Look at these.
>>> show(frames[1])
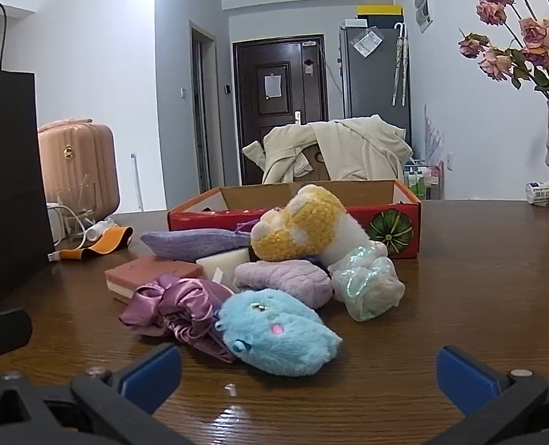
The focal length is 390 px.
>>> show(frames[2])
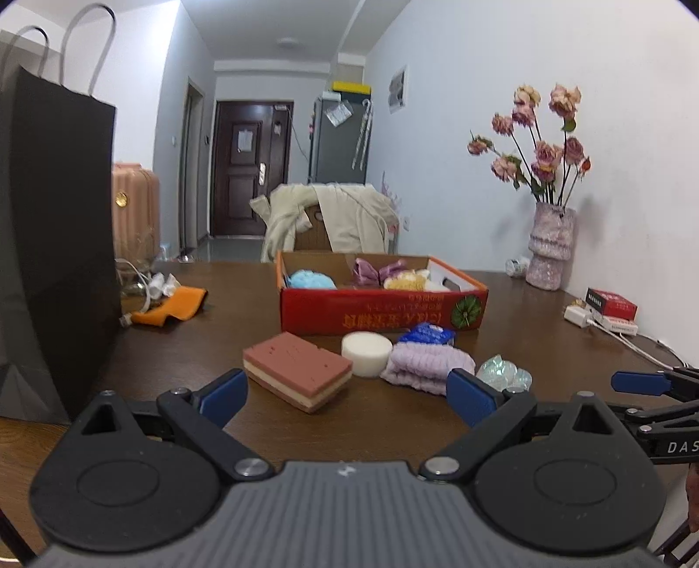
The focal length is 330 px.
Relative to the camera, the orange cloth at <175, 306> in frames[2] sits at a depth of 46.5 cm.
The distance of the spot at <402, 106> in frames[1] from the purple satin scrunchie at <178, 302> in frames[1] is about 309.5 cm.
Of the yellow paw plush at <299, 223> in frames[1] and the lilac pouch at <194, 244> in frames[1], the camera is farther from the lilac pouch.
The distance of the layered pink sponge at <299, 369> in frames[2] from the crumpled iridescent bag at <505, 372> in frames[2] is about 21.1 cm.
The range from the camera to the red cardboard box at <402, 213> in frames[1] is 45.5 cm.
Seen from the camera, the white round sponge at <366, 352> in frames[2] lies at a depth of 35.4 cm.
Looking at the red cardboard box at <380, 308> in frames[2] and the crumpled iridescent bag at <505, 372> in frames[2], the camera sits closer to the crumpled iridescent bag.
